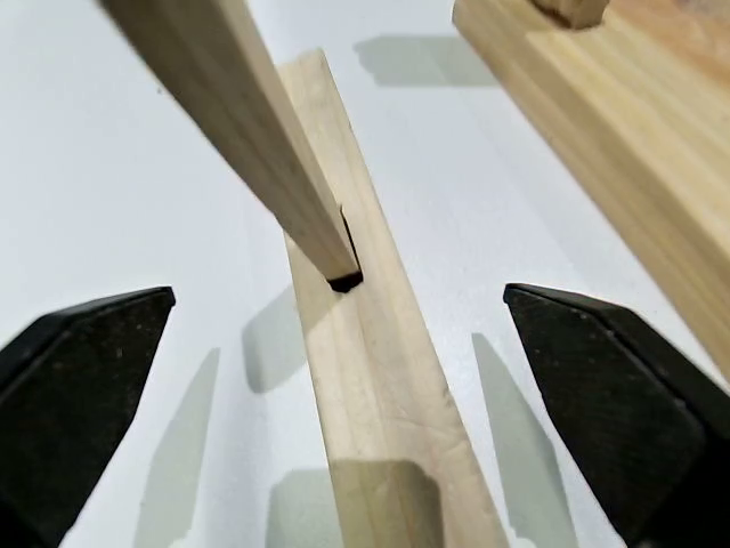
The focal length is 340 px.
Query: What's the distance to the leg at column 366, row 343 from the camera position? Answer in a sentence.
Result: The camera is separated from the leg at column 366, row 343 by 8.7 centimetres.
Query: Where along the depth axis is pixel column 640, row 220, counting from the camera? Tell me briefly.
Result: The camera depth at pixel column 640, row 220 is 13.0 centimetres.
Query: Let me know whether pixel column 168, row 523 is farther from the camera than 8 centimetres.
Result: yes
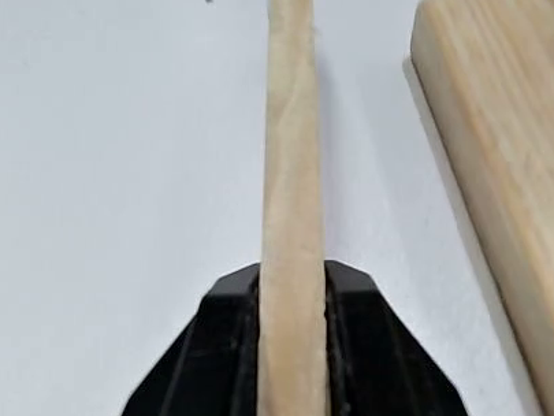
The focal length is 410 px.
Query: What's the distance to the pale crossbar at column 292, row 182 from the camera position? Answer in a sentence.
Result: The camera is separated from the pale crossbar at column 292, row 182 by 8.1 centimetres.
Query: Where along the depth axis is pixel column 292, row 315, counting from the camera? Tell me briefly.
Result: The camera depth at pixel column 292, row 315 is 6.5 centimetres.
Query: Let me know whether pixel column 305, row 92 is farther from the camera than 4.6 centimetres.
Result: yes
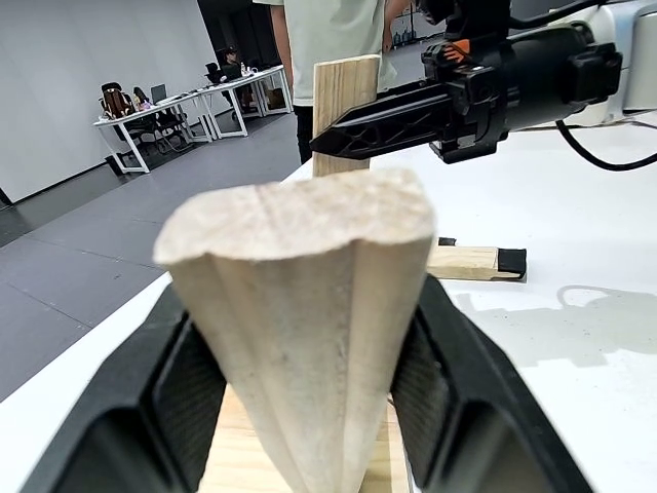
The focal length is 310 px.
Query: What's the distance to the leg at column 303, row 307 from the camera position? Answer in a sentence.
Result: The camera is separated from the leg at column 303, row 307 by 5.6 centimetres.
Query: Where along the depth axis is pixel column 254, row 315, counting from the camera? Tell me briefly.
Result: The camera depth at pixel column 254, row 315 is 5.7 centimetres.
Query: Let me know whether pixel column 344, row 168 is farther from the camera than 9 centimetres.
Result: yes
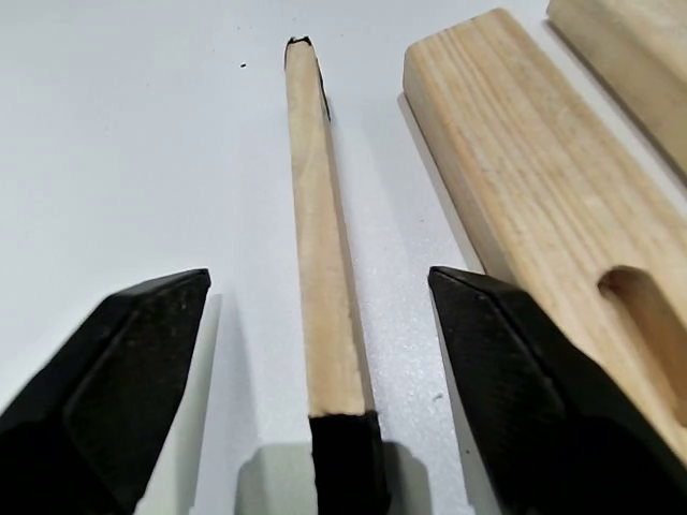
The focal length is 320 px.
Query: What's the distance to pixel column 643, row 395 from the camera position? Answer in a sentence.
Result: The camera is separated from pixel column 643, row 395 by 7.3 centimetres.
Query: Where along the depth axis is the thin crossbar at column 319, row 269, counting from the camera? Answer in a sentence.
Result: The camera depth at the thin crossbar at column 319, row 269 is 8.6 centimetres.
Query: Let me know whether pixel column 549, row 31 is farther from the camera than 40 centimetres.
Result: no
